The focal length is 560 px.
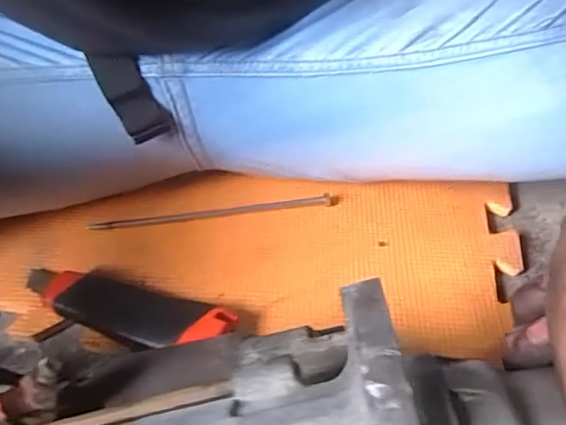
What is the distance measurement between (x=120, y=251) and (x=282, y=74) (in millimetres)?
176

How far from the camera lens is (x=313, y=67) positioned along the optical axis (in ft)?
1.07

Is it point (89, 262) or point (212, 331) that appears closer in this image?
point (212, 331)

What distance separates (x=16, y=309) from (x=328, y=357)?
0.24 meters

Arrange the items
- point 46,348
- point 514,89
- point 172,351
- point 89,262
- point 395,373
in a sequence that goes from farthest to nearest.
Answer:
1. point 89,262
2. point 46,348
3. point 514,89
4. point 172,351
5. point 395,373

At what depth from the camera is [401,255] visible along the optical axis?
0.38m

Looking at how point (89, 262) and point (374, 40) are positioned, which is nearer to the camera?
point (374, 40)

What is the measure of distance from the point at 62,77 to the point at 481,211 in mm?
298

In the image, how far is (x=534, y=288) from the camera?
0.20 metres

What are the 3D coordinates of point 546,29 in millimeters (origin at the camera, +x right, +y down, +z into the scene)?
(136, -94, 290)

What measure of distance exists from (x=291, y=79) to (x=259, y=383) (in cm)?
19.1

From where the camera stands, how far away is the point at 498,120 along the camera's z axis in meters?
0.33

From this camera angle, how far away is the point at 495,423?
0.16 meters

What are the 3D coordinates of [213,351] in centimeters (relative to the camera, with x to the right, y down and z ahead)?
(-3.2, 6.4, 26.0)

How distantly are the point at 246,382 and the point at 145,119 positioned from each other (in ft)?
0.65

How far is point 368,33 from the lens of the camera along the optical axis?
0.32 metres

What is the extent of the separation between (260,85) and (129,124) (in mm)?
84

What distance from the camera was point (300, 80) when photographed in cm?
33.1

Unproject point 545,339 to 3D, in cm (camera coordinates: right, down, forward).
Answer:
(8.9, 4.3, 19.1)

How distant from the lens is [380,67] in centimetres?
31.9

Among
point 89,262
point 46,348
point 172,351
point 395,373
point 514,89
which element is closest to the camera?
point 395,373

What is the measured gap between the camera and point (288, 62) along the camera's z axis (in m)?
0.33
